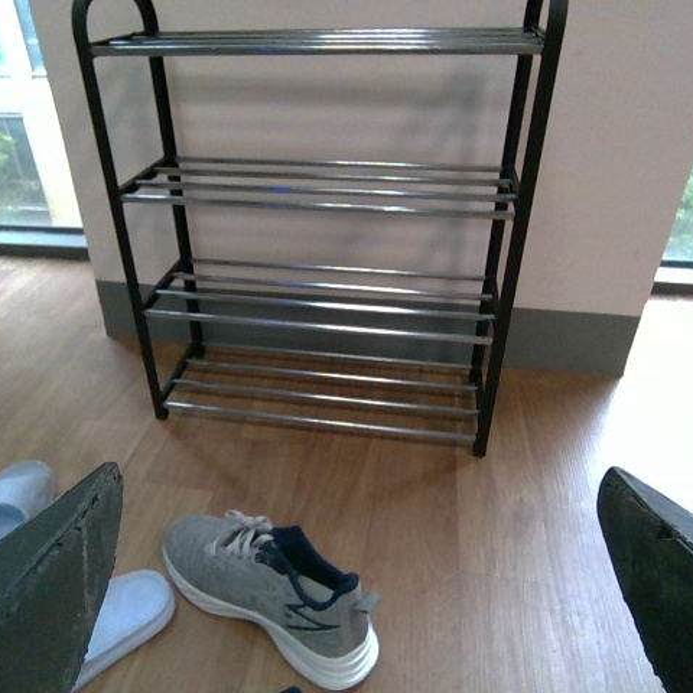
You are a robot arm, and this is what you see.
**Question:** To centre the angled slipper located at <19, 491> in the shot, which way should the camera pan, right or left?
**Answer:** Left

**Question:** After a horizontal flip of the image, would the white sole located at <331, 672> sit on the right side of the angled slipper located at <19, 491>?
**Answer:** No

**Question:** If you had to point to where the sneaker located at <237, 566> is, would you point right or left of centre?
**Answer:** Left

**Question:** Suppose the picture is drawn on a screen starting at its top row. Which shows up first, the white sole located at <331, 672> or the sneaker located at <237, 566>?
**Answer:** The sneaker

